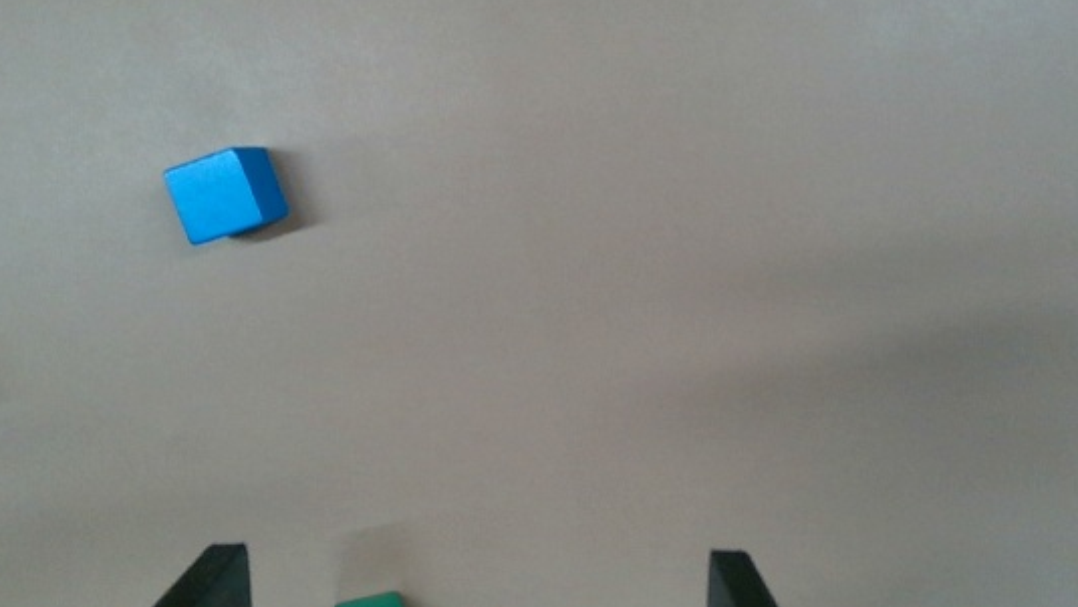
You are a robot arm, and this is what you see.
Q1. Edge to edge, how wide is the bright blue matte cube at pixel 226,192?
A1. It's about 0.062 metres across.

